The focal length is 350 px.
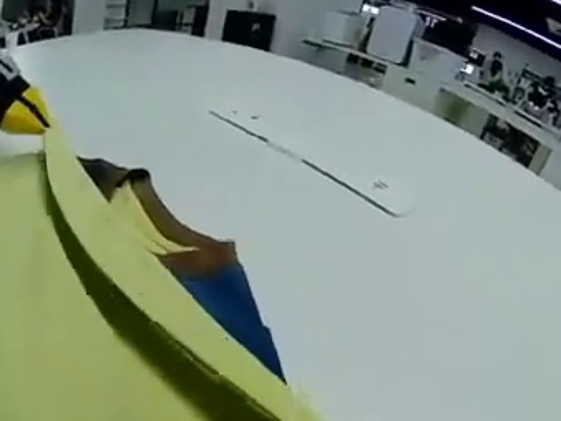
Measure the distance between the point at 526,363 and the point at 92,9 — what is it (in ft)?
21.534

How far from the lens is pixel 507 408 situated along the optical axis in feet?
0.508

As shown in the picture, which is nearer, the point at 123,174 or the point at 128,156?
the point at 123,174

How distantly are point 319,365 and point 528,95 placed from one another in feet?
19.165

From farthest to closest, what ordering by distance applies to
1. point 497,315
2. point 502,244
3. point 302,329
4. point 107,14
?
point 107,14 > point 502,244 > point 497,315 > point 302,329

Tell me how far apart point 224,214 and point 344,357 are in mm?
143

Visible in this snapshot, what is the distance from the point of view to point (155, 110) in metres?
0.450

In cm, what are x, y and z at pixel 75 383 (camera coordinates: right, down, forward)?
(-9.3, 7.2, 12.2)

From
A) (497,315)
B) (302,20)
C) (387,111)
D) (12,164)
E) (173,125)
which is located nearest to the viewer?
(497,315)

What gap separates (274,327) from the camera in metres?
0.185

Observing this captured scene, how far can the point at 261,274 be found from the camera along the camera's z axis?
21.9 cm

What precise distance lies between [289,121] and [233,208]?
0.815 feet

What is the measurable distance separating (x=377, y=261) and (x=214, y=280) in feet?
0.409

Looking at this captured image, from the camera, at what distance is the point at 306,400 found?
15.0cm

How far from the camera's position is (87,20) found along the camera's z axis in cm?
459.2

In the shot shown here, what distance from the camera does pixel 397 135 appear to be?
55.7 centimetres

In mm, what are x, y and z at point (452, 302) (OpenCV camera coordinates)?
(127, 64, 230)

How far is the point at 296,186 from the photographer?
327 mm

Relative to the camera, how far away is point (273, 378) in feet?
0.417

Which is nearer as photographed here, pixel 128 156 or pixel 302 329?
pixel 302 329

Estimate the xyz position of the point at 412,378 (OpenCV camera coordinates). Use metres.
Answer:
(0.074, 0.092, 0.169)

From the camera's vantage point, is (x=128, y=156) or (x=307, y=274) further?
(x=128, y=156)

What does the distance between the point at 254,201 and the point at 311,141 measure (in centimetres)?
17.2
